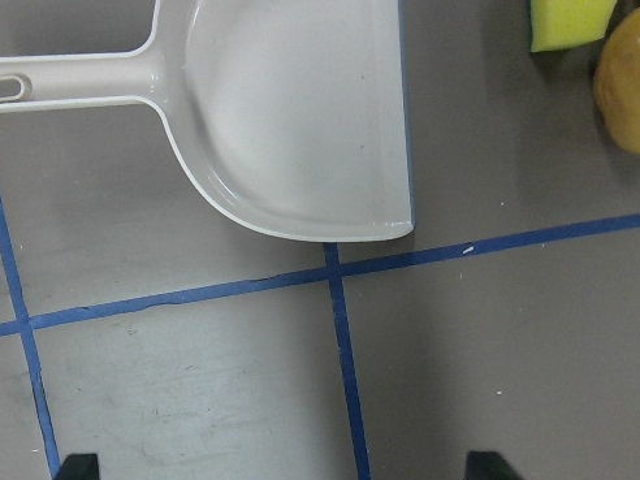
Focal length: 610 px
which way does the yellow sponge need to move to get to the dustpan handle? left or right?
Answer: left
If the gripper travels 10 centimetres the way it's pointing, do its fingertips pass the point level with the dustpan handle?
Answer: no
